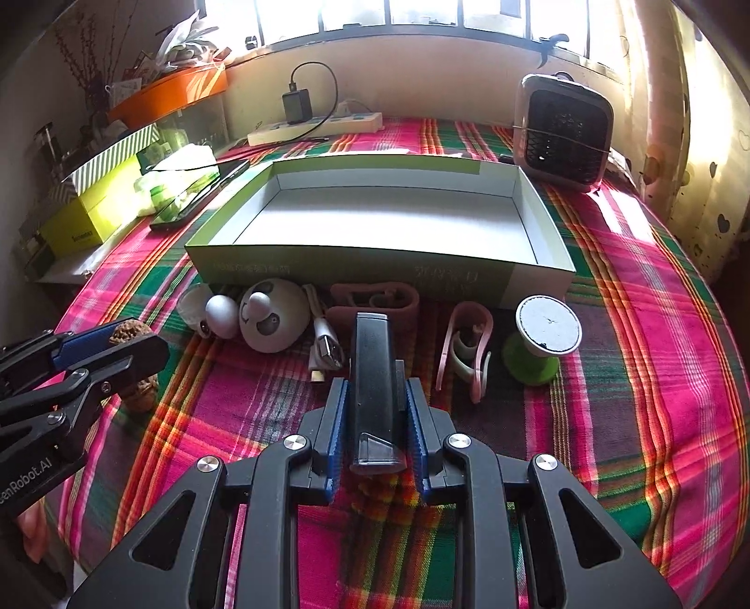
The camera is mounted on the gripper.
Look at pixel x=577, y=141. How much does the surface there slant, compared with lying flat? 86 deg
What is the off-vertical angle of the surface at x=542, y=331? 89 deg
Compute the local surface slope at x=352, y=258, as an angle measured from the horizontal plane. 86 deg
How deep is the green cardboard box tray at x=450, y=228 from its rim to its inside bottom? 1.4 in
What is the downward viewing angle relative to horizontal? 48 deg
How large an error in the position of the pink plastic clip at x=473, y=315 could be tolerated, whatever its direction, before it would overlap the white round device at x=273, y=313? 2.7 in
